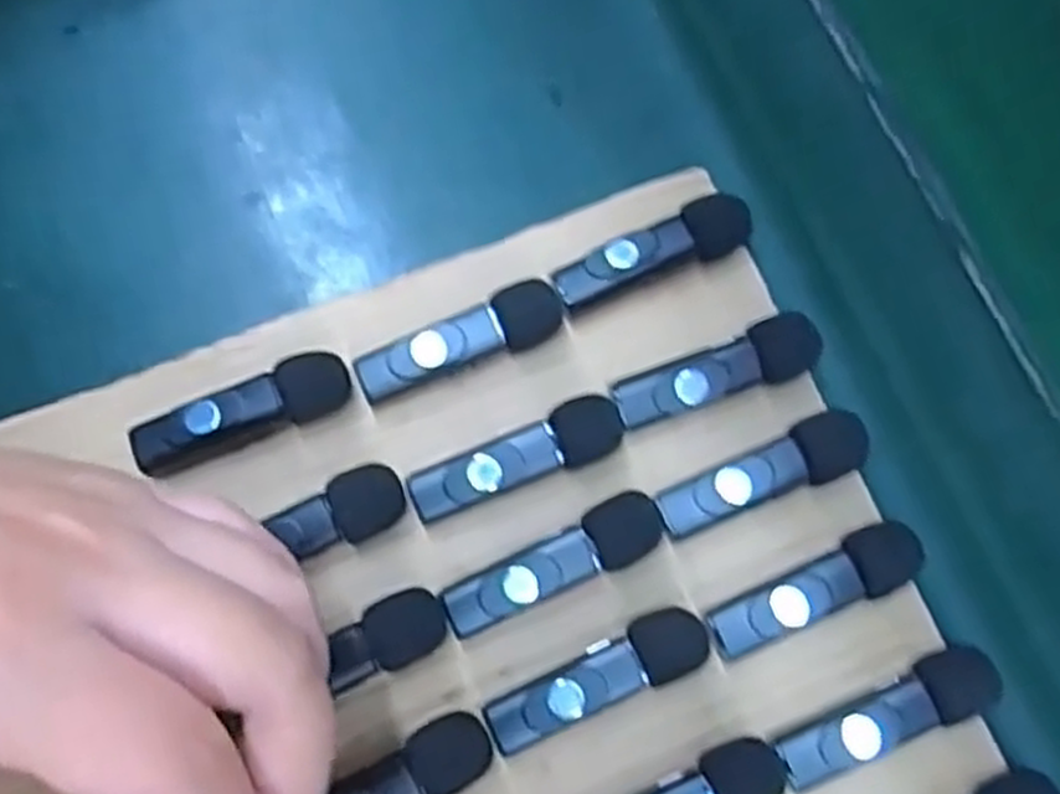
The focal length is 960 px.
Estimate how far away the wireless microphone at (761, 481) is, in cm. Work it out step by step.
Opposite edges: (659, 513), (866, 431)
True span across the line of sight: about 6.5 cm
Span in pixels = sqrt((866 - 659)^2 + (513 - 431)^2) = 223 px
Depth = focal length * true span / span in pixels = 960 * 6.5 / 223 = 28.0 cm
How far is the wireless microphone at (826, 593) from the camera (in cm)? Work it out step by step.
Opposite edges: (715, 639), (918, 538)
True span across the line of sight: about 6.5 cm
Span in pixels = sqrt((918 - 715)^2 + (639 - 538)^2) = 227 px
Depth = focal length * true span / span in pixels = 960 * 6.5 / 227 = 27.5 cm
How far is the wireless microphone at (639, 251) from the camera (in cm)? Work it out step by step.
Opposite edges: (562, 299), (748, 209)
True span across the line of sight: about 6.5 cm
Span in pixels = sqrt((748 - 562)^2 + (299 - 209)^2) = 207 px
Depth = focal length * true span / span in pixels = 960 * 6.5 / 207 = 30.1 cm
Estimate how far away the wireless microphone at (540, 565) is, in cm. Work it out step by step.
Opposite edges: (450, 625), (657, 508)
True span across the line of sight: about 6.8 cm
Span in pixels = sqrt((657 - 450)^2 + (625 - 508)^2) = 238 px
Depth = focal length * true span / span in pixels = 960 * 6.8 / 238 = 27.4 cm
